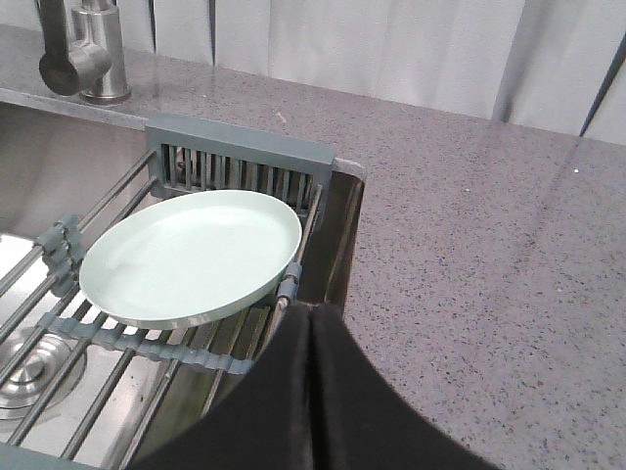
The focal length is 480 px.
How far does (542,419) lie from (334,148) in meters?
0.318

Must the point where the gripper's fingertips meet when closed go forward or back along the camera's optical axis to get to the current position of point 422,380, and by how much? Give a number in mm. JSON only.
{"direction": "forward", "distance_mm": 164}

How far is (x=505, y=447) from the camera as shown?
25.4 centimetres

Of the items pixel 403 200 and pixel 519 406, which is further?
pixel 403 200

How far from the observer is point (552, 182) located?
1.651ft

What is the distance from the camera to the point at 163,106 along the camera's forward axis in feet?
1.756

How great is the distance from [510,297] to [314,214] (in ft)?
0.610

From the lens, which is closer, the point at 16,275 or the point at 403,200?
the point at 16,275

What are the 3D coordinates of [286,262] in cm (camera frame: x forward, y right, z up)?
(37.4, -2.0, -3.4)

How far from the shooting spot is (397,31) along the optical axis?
585mm

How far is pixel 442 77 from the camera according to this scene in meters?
0.604

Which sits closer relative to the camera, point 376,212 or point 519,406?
point 519,406

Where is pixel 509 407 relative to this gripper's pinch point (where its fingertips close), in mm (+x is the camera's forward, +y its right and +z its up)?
(153, 110, -75)

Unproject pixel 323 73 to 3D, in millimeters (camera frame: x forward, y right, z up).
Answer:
(629, 14, 187)

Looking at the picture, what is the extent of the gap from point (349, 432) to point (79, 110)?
528 millimetres

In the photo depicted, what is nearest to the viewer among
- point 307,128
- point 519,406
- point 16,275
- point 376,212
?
point 519,406

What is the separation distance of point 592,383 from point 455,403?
90 millimetres

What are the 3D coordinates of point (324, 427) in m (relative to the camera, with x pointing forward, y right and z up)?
(0.077, 0.002, -0.033)

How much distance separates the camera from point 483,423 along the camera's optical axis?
0.264 metres

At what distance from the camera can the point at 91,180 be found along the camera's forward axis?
0.530m

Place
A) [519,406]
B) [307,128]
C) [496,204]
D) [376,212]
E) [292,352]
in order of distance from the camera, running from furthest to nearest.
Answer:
[307,128]
[496,204]
[376,212]
[519,406]
[292,352]

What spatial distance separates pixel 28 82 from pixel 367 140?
1.250 ft

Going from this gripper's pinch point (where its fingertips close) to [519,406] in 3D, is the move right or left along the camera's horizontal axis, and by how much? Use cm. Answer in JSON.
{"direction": "right", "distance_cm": 11.6}

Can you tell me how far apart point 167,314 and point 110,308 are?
0.042 meters

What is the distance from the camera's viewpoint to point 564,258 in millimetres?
396

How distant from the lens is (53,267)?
364mm

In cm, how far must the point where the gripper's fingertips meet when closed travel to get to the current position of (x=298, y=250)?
27.9
